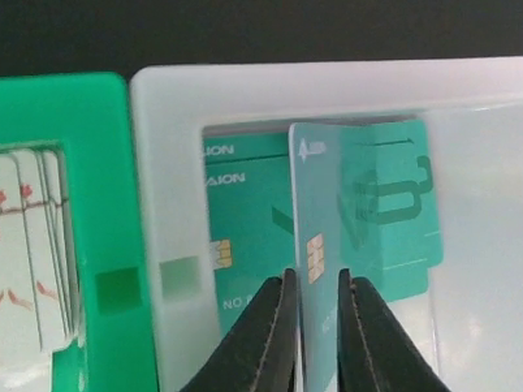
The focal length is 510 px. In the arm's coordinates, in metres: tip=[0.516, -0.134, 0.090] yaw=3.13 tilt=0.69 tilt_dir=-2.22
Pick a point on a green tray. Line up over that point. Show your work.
Green tray: pixel (77, 115)
Going straight down, the gripper lands at: (305, 296)
Offset right in the image: about -0.042 m
Offset up in the image: about 0.034 m
Image right, in the arm's axes = (cos(yaw), sin(yaw)) = (cos(3.13), sin(3.13)) = (-1.000, 0.012)
Image up, in the arm's axes = (-sin(yaw), cos(yaw)) = (-0.012, -1.000)
Move = offset right * image right + offset up * image up = -0.042 * (-1.000, 0.012) + 0.034 * (-0.012, -1.000) = (0.042, -0.035) m
Target = tip + move = (0.516, -0.134) + (0.042, -0.035) = (0.558, -0.169) m
Distance to move = sqrt(0.042^2 + (-0.035)^2) = 0.055 m
Lined up before moving (within 0.02 m)? 0.055 >= 0.02, so no
